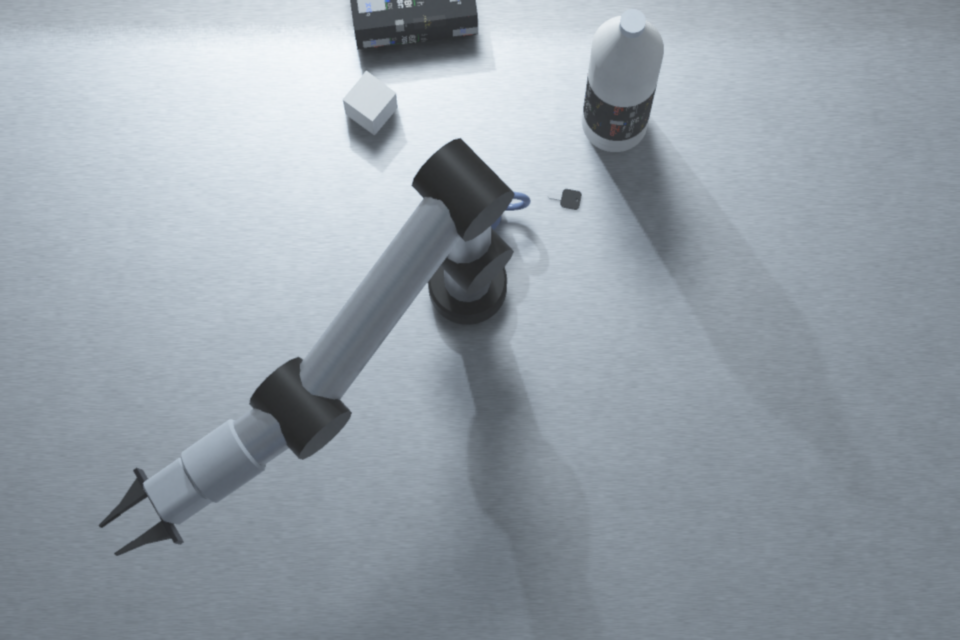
Please tell me the depth of the bottle near (621, 81) as seen from the camera. [m]
2.25 m
How far is the key near (568, 198) located from the bottle near (621, 81) (m)?
0.25 m
Give the depth of pixel (351, 273) relative to the camera. [m]
2.43 m
